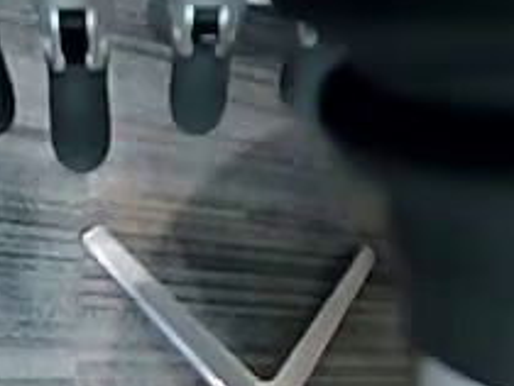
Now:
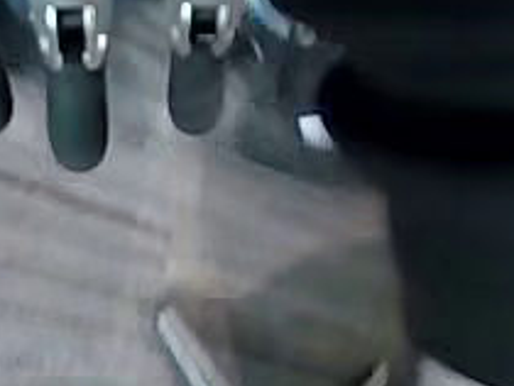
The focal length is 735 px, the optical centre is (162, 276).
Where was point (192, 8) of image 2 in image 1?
on the gripper
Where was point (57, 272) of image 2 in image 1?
out of view
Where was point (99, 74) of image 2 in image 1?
on the gripper
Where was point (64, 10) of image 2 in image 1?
on the gripper
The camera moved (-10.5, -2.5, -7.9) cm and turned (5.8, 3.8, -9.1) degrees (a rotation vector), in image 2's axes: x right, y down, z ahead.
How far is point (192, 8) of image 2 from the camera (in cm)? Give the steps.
Same point in image 1: it moves with the camera, so can't triangulate
Depth ≈ 14.0 cm
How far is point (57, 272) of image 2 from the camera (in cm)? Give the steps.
Same point in image 1: out of view, so can't triangulate
Depth ≈ 66.2 cm
